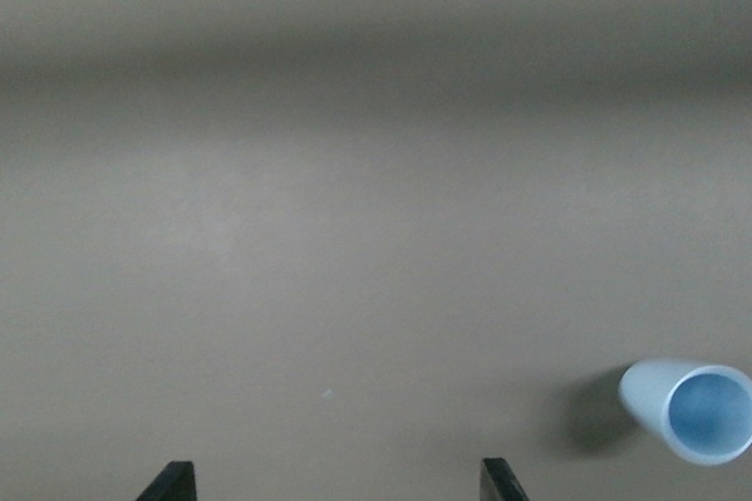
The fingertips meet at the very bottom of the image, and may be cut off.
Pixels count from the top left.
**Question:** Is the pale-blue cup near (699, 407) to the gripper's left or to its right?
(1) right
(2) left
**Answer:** (1)

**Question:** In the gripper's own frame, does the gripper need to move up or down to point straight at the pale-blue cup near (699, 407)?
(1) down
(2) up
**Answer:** (1)

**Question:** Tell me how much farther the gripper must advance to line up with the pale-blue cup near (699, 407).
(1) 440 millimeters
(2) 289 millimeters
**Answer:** (2)

